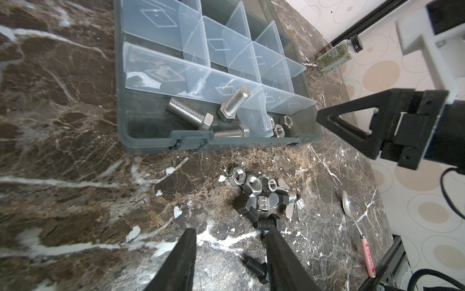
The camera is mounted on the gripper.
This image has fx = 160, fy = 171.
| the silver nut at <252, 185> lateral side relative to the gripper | Right. |
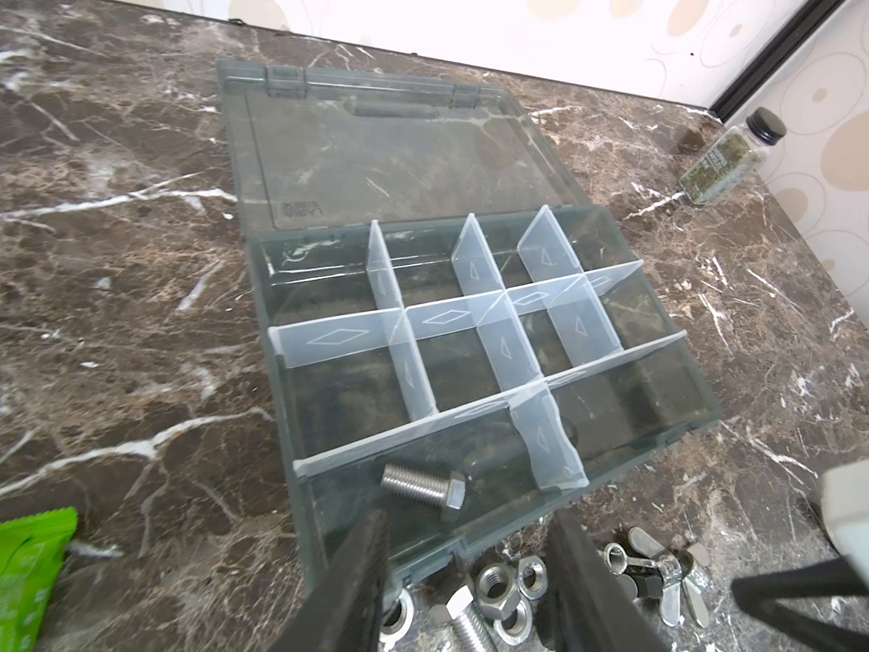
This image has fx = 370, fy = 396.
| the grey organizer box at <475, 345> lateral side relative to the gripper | Right. |
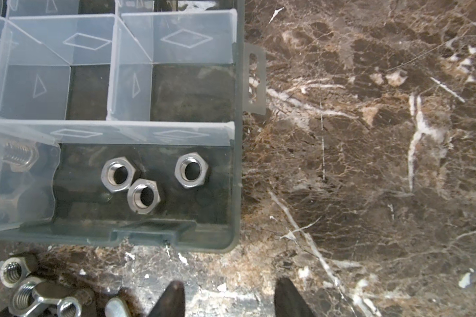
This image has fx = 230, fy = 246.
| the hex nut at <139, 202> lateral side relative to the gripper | Left. |
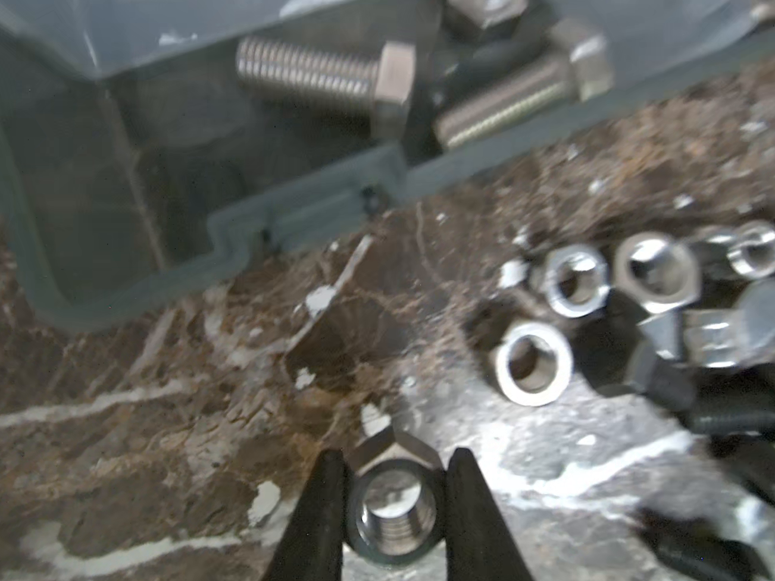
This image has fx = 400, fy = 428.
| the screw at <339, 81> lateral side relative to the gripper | Left. |
